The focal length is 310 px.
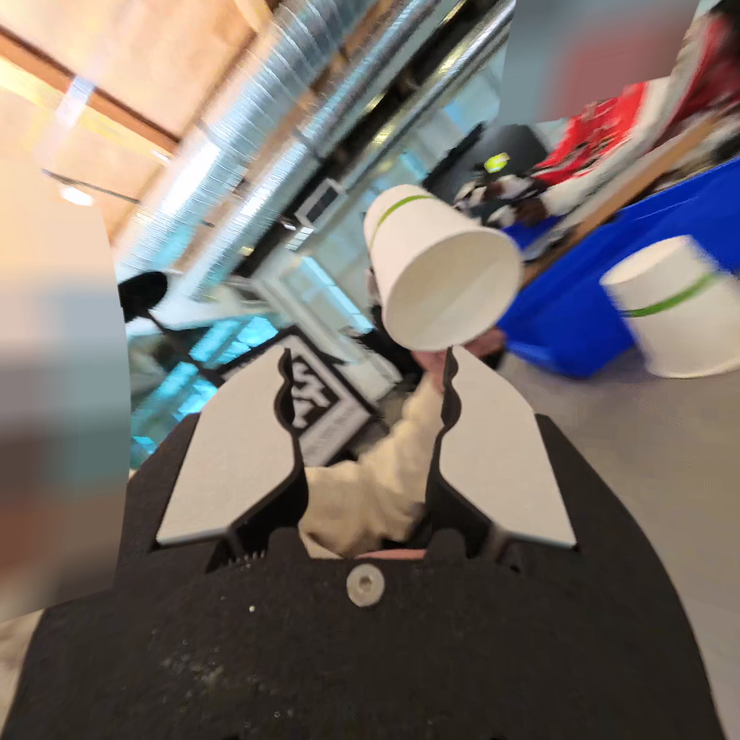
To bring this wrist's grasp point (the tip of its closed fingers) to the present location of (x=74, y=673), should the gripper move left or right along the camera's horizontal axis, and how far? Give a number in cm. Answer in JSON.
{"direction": "left", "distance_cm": 4.0}

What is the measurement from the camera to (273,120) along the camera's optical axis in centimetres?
254.0

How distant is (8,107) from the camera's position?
1.909 m

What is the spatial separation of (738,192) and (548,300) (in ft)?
0.814

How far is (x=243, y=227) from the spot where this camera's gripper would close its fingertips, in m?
3.787

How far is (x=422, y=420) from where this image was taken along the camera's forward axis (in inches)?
16.29

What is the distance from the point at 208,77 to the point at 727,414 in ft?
12.310

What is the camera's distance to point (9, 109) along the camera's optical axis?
6.290ft

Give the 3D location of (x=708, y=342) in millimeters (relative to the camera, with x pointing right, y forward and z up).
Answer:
(294, 269, 24)

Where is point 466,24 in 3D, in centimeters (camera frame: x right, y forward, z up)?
(121.4, 390.2, 434.8)

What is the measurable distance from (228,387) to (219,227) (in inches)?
154.53

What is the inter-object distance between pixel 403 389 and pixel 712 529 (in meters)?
3.990

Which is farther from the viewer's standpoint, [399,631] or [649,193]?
[649,193]

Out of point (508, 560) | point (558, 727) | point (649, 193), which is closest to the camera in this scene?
point (558, 727)

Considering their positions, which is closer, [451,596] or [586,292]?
[451,596]

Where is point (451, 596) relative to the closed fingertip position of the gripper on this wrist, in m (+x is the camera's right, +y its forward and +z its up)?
(0.013, -0.096, -0.044)

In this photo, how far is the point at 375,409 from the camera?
0.763 m

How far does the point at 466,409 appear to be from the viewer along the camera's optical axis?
0.091 meters

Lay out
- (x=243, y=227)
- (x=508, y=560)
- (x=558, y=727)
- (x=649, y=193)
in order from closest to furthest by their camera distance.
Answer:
1. (x=558, y=727)
2. (x=508, y=560)
3. (x=649, y=193)
4. (x=243, y=227)

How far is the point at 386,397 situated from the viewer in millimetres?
4994

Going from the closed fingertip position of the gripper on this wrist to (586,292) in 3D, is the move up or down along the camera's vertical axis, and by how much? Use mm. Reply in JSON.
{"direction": "up", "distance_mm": 83}

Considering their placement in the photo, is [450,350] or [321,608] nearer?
[321,608]

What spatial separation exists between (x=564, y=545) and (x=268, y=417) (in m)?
0.074

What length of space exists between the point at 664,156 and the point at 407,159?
483.3 centimetres

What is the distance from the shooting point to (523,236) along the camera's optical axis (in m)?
0.970

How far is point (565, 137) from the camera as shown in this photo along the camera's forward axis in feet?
3.525

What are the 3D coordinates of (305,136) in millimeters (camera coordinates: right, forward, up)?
(-629, 3008, 2265)
